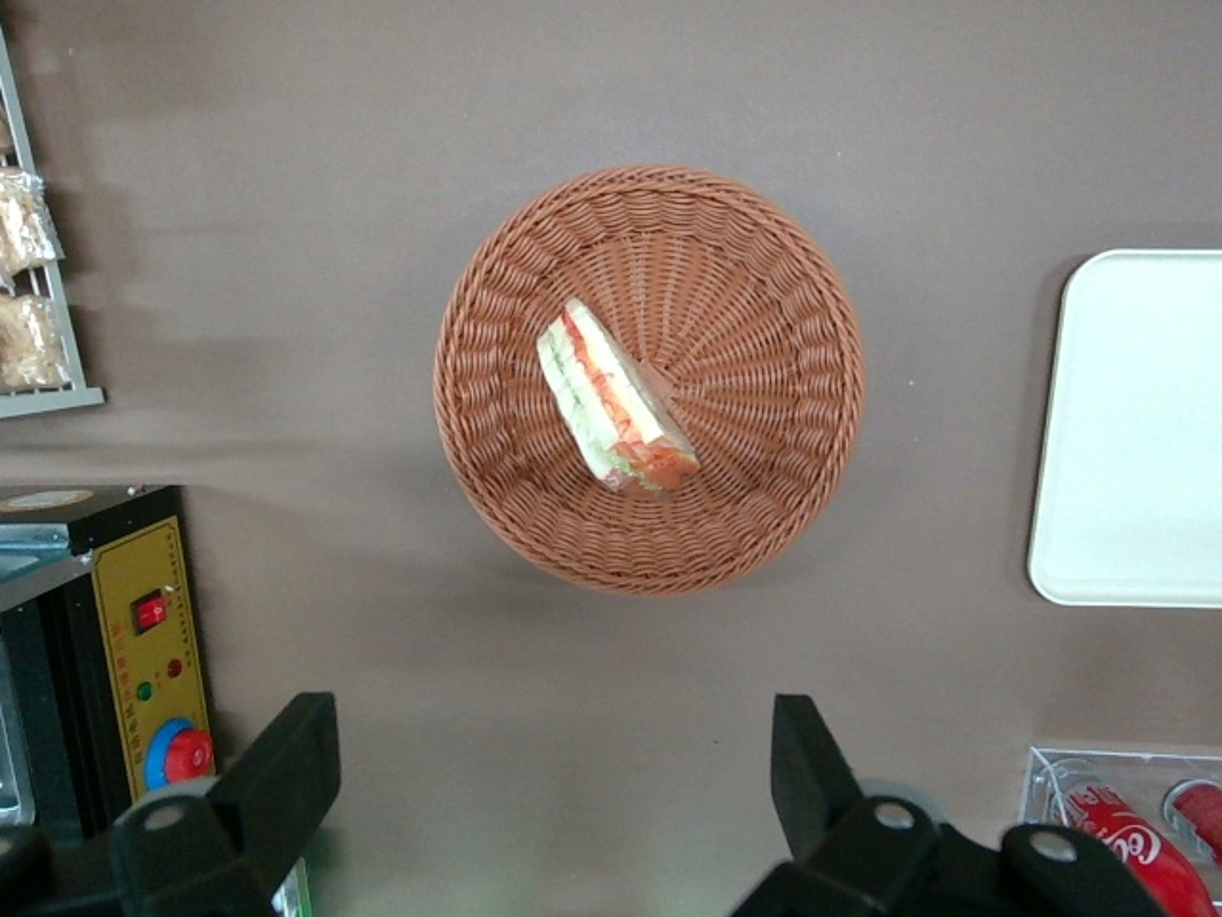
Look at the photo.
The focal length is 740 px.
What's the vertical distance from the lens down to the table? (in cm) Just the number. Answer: 56.1
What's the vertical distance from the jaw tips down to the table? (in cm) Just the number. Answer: 41.3
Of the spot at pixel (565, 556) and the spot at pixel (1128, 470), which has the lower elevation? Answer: spot at pixel (1128, 470)
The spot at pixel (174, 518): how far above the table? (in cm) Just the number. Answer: 1.9
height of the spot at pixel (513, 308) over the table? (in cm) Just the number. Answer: 2.0
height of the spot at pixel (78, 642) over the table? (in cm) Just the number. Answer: 13.2
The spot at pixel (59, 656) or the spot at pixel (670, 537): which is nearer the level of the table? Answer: spot at pixel (670, 537)
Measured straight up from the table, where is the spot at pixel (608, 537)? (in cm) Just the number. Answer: 2.2
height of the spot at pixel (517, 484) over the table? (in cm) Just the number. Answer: 2.5
